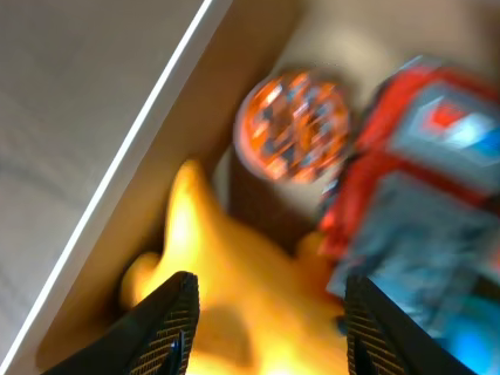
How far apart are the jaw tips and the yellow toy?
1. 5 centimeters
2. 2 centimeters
1
